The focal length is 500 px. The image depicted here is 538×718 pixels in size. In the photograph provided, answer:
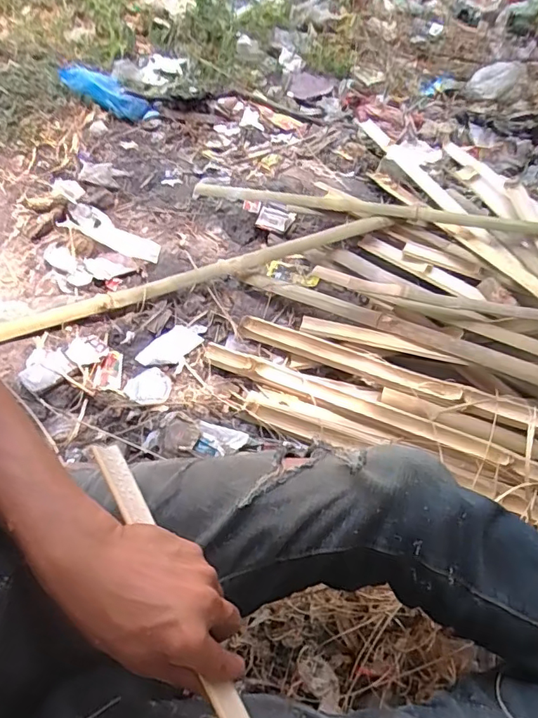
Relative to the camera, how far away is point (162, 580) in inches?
13.08

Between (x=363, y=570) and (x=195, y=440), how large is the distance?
38.5cm

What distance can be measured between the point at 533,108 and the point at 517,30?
414 millimetres

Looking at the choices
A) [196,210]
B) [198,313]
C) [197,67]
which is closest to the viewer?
[198,313]

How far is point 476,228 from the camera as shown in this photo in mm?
955

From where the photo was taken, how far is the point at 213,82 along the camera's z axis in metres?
1.354

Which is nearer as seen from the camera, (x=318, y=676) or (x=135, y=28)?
(x=318, y=676)

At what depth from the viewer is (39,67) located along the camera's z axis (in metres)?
1.313

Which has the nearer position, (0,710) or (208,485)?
(0,710)

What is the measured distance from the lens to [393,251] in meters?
0.988

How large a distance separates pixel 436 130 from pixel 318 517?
1.214 metres

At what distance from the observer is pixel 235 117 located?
1.290m

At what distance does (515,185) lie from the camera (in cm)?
99.0

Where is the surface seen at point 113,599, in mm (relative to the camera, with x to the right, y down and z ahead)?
(-98, 154, 320)

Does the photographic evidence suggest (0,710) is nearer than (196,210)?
Yes

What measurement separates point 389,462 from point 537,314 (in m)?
0.494

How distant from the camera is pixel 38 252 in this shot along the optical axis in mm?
994

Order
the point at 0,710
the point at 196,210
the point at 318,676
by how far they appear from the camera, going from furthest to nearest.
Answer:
the point at 196,210, the point at 318,676, the point at 0,710

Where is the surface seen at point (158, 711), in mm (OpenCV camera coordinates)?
(-89, 286, 398)

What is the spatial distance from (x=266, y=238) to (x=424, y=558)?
0.766 m

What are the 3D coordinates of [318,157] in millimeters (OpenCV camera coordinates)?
(123, -478, 1229)

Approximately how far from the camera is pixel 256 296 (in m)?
0.961

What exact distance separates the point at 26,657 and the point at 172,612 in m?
0.122
